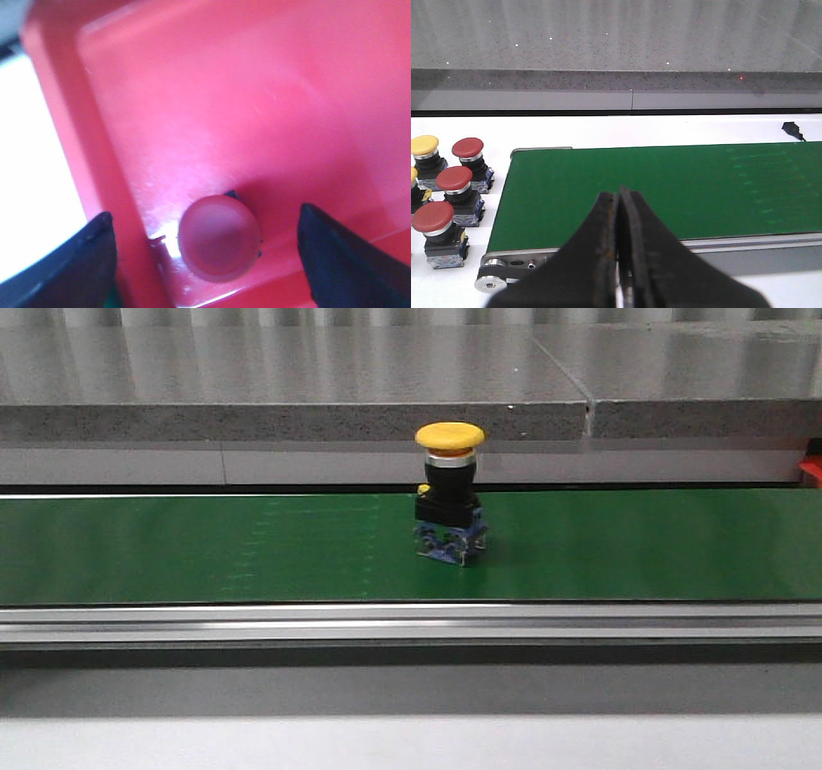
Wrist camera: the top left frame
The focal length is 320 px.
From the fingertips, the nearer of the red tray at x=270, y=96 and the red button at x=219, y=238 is the red button.
